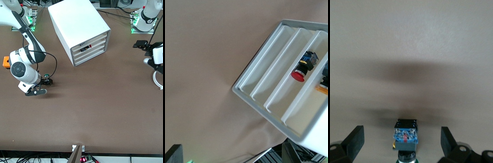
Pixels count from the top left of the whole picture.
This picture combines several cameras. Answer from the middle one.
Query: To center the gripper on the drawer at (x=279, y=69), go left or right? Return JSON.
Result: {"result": "right"}
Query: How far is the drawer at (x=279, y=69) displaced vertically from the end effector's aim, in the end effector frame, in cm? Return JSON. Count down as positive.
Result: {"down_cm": -7.4}
